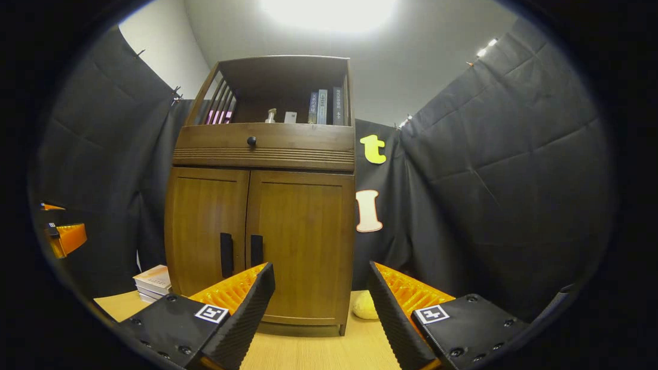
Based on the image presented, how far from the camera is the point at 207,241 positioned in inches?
16.76

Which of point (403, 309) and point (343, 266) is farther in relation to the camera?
point (343, 266)

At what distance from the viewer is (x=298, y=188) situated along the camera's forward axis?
0.486m

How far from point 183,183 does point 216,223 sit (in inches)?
6.59

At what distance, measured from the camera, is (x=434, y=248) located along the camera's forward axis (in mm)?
938

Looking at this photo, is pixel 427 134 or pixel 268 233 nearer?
pixel 268 233

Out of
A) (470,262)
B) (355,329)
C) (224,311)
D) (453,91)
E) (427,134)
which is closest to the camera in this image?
(224,311)

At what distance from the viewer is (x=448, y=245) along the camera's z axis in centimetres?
85.1

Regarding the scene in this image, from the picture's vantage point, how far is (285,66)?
0.685 meters

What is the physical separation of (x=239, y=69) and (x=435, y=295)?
1.014 m

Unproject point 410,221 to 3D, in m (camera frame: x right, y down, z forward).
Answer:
(0.544, 0.276, 1.183)

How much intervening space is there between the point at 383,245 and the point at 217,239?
114.9 cm

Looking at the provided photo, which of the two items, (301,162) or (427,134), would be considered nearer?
(301,162)

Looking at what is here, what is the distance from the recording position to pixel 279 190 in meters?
0.480

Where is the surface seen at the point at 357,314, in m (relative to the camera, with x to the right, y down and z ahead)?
(0.115, 0.561, 0.576)

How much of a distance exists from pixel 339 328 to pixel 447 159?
1057 millimetres

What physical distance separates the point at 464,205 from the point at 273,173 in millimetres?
874

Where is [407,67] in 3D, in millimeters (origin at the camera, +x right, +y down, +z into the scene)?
(799, -1333, 1479)

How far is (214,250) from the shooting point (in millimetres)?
424

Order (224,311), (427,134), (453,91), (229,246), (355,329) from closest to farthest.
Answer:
(224,311), (229,246), (355,329), (453,91), (427,134)

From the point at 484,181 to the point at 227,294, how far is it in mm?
954

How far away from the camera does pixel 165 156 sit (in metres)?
0.895

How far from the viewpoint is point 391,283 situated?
0.109m
